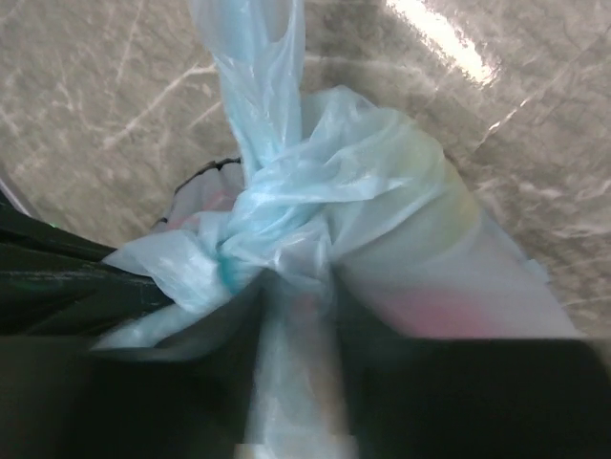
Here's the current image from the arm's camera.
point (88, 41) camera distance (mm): 276
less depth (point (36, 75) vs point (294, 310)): point (294, 310)
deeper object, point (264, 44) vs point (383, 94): point (383, 94)
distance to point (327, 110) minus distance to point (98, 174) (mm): -161
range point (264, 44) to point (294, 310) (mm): 102
